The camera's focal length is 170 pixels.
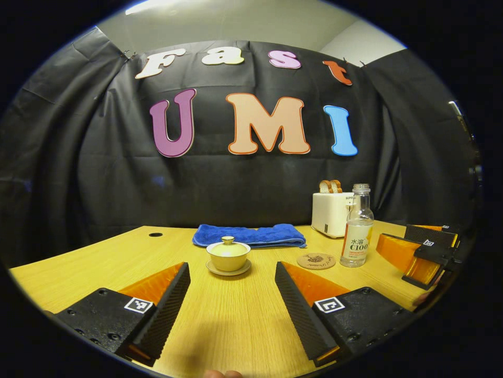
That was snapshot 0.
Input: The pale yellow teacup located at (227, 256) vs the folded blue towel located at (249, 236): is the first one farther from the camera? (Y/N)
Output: N.
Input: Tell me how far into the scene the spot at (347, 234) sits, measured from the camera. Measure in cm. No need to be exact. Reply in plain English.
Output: About 29 cm from the camera.
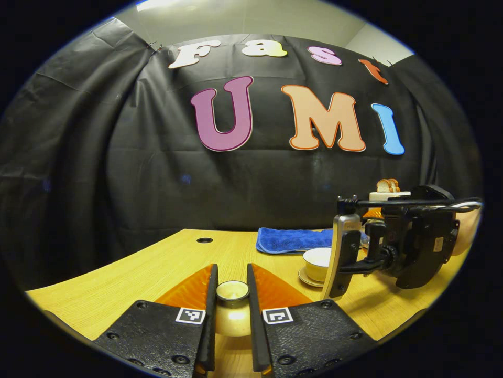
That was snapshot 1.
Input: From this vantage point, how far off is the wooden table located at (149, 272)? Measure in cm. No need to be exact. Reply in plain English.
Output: Roughly 24 cm from the viewpoint.
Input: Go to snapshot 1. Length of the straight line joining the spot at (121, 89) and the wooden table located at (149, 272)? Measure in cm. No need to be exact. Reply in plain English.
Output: That's roughly 81 cm.
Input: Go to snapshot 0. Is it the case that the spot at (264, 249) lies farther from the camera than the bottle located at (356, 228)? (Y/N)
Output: Y.
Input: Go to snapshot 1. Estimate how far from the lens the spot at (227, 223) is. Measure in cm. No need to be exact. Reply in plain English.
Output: The camera is 65 cm from the spot at (227, 223).
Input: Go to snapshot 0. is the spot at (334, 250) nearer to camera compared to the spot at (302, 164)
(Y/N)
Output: Y.
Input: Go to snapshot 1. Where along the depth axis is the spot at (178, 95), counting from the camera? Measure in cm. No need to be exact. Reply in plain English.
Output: It's 61 cm away.
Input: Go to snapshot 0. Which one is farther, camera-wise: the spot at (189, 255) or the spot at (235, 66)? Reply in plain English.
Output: I think the spot at (235, 66).
